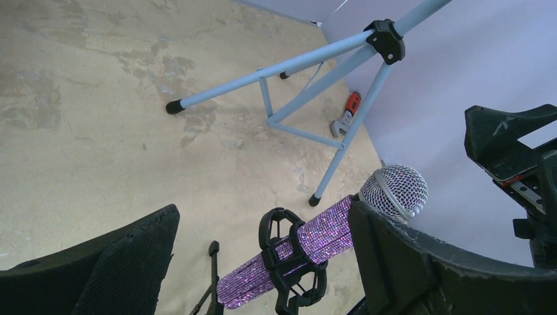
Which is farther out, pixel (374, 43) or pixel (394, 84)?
pixel (394, 84)
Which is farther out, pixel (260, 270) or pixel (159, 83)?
pixel (159, 83)
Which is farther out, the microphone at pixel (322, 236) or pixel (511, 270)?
the microphone at pixel (322, 236)
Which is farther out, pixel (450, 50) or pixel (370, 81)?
pixel (370, 81)
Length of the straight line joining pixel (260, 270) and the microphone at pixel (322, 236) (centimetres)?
7.6cm
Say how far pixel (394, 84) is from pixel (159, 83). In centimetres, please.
61.7cm
